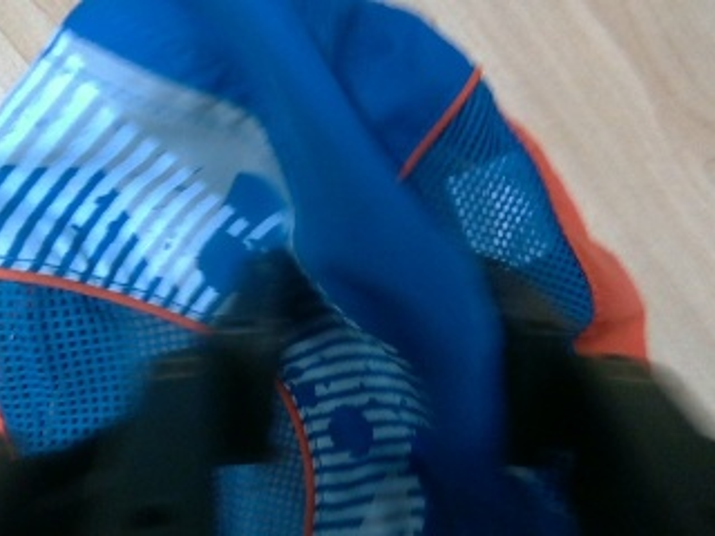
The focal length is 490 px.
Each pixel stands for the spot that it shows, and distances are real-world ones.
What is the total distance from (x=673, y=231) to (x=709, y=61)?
0.194 ft

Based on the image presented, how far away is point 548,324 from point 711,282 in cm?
12.5

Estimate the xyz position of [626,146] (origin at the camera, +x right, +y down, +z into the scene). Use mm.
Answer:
(87, -39, 163)

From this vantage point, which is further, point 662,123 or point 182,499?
point 662,123

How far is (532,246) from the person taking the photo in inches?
4.56

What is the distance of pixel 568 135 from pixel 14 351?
16.3 cm

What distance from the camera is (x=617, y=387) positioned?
6.8 cm

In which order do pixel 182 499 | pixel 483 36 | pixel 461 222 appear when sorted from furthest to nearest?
1. pixel 483 36
2. pixel 461 222
3. pixel 182 499

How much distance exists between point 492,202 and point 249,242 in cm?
5.7

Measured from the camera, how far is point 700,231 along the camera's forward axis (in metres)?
0.167

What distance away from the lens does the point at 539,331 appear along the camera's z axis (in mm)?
75

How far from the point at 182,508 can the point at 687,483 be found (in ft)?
0.173

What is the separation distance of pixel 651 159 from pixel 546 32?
5.4 centimetres

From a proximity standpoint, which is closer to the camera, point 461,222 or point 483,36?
point 461,222

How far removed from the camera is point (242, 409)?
0.247ft

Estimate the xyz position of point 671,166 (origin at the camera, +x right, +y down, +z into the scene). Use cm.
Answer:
(10.2, -3.3, 16.6)

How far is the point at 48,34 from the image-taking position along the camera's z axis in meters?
0.130

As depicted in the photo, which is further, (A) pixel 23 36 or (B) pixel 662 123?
(B) pixel 662 123

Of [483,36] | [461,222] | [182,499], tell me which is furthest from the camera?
[483,36]

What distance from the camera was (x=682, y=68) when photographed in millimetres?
169

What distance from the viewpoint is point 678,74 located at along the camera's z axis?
0.168 metres

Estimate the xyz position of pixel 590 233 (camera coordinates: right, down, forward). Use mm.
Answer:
(74, -11, 159)

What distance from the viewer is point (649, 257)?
163 millimetres
